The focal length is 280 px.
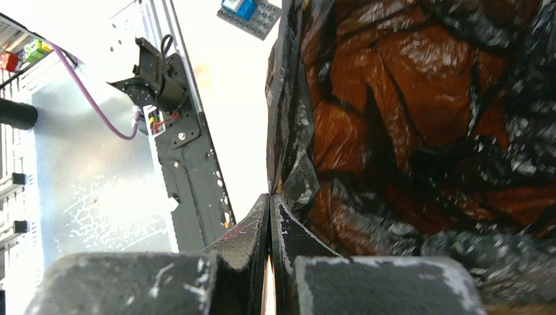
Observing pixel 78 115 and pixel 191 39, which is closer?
pixel 191 39

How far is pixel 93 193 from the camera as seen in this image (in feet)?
1.963

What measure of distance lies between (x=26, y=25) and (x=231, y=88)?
0.289 metres

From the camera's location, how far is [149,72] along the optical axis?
0.435 meters

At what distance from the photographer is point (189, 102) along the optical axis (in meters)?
0.544

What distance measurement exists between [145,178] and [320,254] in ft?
1.804

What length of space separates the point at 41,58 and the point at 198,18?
51.9 cm

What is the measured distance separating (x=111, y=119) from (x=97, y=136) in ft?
0.169

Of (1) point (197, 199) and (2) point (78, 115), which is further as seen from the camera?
(2) point (78, 115)

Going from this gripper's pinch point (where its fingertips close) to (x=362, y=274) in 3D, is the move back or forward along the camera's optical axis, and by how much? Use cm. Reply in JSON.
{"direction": "back", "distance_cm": 11.7}

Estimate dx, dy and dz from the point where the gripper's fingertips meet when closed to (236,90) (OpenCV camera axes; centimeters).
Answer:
(-7.3, -14.6, 37.3)

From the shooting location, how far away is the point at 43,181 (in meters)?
0.665

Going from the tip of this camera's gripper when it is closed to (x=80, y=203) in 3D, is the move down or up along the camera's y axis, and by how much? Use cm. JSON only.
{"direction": "down", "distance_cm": 7.4}

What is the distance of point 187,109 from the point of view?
0.543m

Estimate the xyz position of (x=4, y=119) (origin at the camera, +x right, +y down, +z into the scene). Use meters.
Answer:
(-0.657, -0.095, 0.674)

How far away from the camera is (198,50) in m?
0.574

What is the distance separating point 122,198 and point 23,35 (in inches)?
25.90

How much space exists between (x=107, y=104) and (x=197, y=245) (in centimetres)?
39.8

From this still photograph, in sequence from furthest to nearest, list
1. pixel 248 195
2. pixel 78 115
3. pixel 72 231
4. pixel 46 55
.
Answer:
1. pixel 46 55
2. pixel 78 115
3. pixel 72 231
4. pixel 248 195

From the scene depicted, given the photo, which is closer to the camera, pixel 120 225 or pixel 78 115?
pixel 120 225

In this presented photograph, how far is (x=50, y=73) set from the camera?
29.34 inches

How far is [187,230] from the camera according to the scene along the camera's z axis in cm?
49.5

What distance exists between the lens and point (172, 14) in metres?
0.618

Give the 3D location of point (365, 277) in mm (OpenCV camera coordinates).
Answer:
(10, 13, 32)

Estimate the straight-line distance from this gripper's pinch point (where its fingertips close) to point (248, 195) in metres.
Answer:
0.330

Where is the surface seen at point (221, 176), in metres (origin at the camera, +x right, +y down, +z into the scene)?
(-0.100, 0.029, 0.498)

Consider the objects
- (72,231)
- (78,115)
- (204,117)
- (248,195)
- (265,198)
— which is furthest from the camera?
(78,115)
